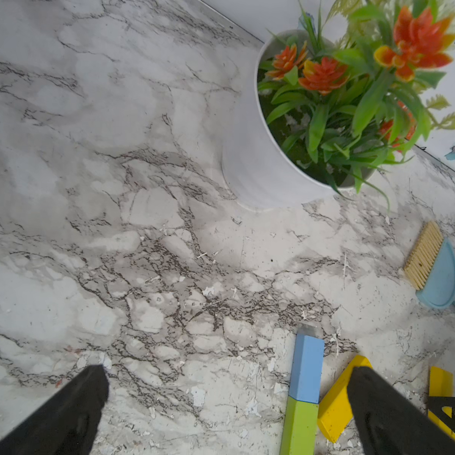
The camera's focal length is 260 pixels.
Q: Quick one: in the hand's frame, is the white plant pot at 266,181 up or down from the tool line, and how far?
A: The gripper should go 0.027 meters up.
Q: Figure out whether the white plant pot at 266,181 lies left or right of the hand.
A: Right for the white plant pot at 266,181.
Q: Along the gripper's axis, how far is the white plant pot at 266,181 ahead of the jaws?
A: 0.146 meters.
